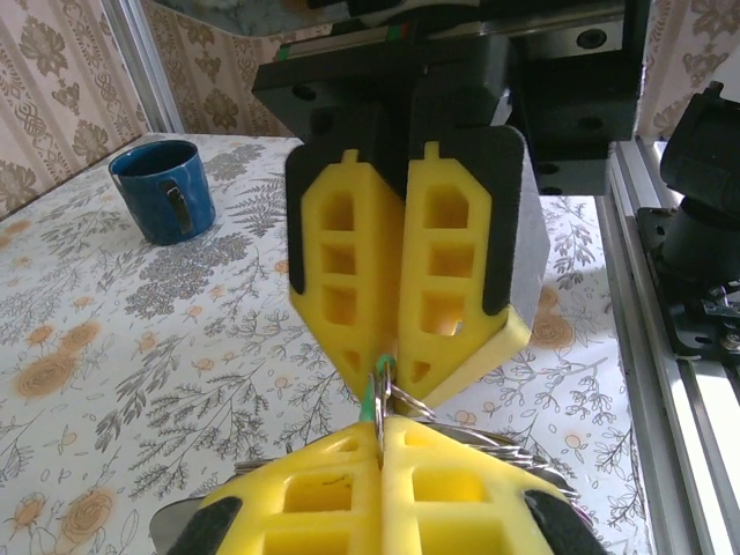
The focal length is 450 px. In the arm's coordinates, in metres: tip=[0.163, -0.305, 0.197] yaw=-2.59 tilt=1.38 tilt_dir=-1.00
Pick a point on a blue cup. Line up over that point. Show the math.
Blue cup: pixel (165, 189)
Where the gripper would land: below the picture
Error right in the picture ≈ -0.216 m
Error up in the picture ≈ 0.350 m
Picture right, in the arm's axes = (cos(yaw), sin(yaw)) = (cos(-2.59), sin(-2.59)) = (-0.852, -0.524)
Picture up, in the arm's axes = (-sin(yaw), cos(yaw)) = (0.524, -0.852)
Move = error right × picture right + error up × picture up = -0.216 × (-0.852, -0.524) + 0.350 × (0.524, -0.852) = (0.367, -0.185) m
New position = tip + move = (0.163, -0.305) + (0.367, -0.185) = (0.530, -0.490) m
Length of the move = √(0.367² + (-0.185)²) = 0.411 m
Lined up before the move (within 0.02 m)? 0.411 ≥ 0.02, so no
